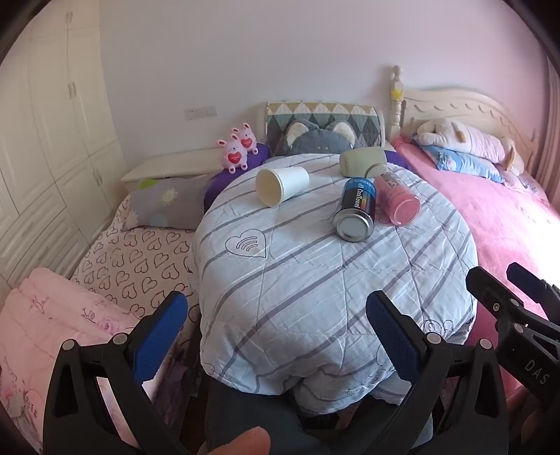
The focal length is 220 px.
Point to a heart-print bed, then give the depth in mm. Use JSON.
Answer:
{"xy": [133, 259], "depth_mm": 925}

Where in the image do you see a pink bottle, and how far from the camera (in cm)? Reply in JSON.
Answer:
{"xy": [397, 200], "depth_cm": 31.7}

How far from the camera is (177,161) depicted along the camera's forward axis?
4.587 ft

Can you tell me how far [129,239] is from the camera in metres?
1.039

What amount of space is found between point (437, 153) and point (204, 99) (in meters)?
1.529

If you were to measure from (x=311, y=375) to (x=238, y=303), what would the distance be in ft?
0.490

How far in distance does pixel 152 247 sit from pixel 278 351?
0.977m

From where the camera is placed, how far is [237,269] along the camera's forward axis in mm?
299

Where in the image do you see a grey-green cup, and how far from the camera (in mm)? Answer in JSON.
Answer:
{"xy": [362, 161], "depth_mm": 452}

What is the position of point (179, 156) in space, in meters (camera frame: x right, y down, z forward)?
(-0.745, -0.576, 1.490)

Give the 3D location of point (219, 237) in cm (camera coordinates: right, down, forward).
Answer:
(-9.2, 1.2, 35.3)

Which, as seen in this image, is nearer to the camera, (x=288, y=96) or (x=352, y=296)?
(x=352, y=296)

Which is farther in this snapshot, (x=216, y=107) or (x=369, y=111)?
(x=216, y=107)

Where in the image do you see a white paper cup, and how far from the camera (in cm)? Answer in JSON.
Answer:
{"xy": [282, 186], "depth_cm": 37.2}

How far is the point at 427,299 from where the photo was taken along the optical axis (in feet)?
0.740

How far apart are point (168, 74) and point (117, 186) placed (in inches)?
43.76

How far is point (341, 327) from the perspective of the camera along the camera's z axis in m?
0.223

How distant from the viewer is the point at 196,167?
126.4 centimetres

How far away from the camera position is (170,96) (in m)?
1.257

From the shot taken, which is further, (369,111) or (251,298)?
(369,111)

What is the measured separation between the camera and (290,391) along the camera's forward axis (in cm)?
33.7

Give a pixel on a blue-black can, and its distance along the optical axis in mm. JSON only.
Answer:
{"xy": [355, 210], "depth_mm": 295}
